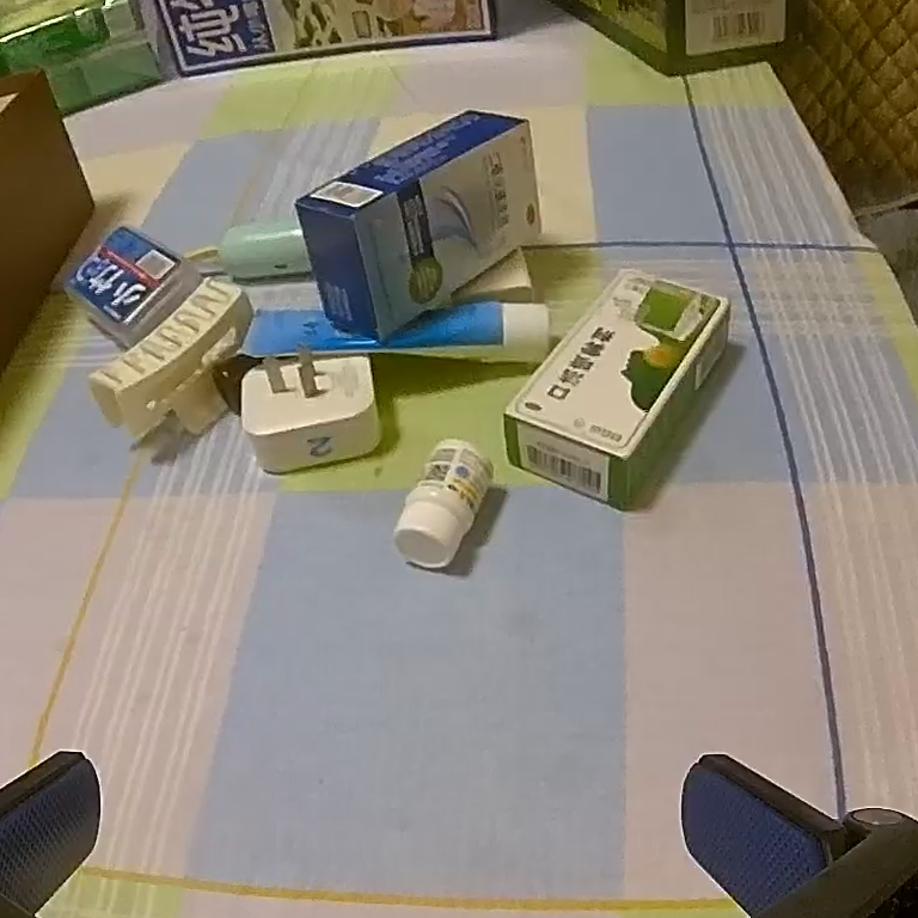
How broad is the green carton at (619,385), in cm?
6.2 cm
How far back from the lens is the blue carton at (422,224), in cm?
38.0 cm
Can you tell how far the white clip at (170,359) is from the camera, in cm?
40.2 cm
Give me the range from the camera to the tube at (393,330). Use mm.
399 mm
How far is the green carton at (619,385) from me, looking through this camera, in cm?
36.2 cm
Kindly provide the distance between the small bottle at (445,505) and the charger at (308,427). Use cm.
7.7 cm
